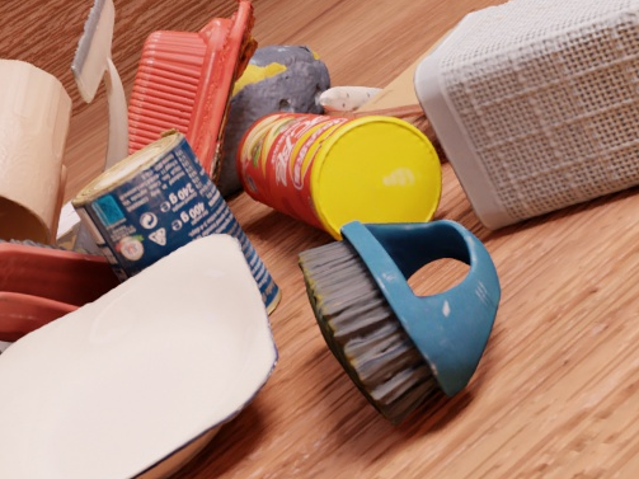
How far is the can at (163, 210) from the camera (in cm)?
65.7
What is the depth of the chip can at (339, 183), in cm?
71.1
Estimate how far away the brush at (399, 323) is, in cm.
47.2
